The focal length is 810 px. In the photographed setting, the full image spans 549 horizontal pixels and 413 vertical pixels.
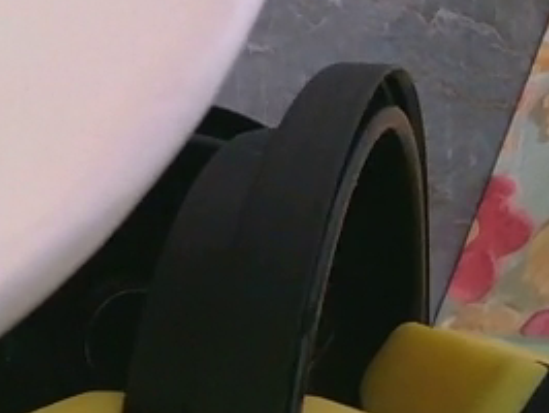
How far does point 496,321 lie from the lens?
0.911 feet

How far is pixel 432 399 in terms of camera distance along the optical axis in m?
0.125

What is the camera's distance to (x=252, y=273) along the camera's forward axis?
3.04 inches

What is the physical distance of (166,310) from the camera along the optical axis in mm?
80

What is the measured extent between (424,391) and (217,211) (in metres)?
0.057

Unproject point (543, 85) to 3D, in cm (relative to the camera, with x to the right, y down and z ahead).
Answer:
(10.7, -4.9, 33.3)

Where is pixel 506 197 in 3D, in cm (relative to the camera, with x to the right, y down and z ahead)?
(8.5, -0.4, 31.0)

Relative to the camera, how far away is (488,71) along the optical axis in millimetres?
329

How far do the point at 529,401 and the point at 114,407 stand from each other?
2.18 inches

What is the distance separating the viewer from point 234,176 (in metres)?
0.090

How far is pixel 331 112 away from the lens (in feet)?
0.297

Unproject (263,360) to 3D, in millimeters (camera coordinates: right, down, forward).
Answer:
(-1, 13, 74)

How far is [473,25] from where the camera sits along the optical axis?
1.075 feet

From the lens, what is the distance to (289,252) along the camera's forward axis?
3.04 inches
